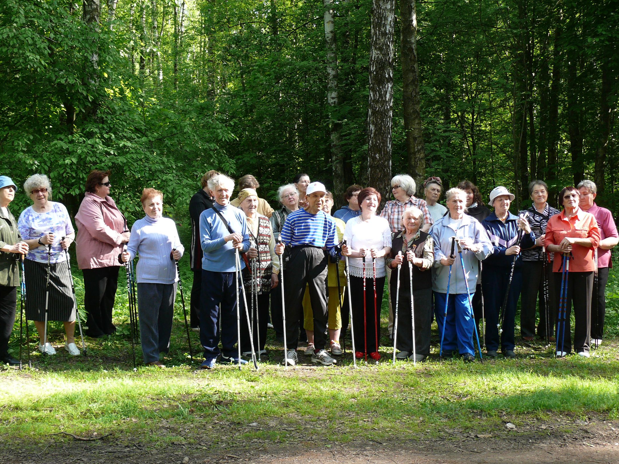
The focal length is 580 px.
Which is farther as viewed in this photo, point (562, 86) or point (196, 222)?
point (562, 86)

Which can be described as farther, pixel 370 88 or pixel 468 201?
pixel 370 88

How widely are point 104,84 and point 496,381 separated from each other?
970 cm

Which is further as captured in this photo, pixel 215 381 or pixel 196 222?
pixel 196 222

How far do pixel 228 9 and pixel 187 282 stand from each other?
12699 millimetres

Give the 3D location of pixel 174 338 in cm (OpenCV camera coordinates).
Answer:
(-183, 145, 784)

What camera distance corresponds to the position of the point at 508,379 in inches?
228

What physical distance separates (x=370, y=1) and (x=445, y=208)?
730 centimetres

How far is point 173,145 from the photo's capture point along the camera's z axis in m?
13.0

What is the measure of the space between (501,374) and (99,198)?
17.5ft

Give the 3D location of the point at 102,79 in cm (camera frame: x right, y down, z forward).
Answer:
(-423, -311, 1180)

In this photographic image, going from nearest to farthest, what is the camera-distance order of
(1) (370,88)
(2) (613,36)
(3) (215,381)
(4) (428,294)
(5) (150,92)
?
(3) (215,381) → (4) (428,294) → (1) (370,88) → (2) (613,36) → (5) (150,92)

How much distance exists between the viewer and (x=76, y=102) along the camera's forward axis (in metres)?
11.5

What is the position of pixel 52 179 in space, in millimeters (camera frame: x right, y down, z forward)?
(-4827, -987, 10819)

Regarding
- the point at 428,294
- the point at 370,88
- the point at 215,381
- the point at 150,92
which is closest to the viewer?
the point at 215,381

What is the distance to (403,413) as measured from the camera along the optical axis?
4939mm

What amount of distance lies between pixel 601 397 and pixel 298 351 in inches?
138

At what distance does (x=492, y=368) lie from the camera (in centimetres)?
632

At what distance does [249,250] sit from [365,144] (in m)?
7.71

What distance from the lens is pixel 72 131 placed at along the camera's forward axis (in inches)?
471

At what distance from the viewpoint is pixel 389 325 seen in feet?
25.9

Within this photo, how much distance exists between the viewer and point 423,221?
7292 mm

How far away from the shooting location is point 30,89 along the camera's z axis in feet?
37.4
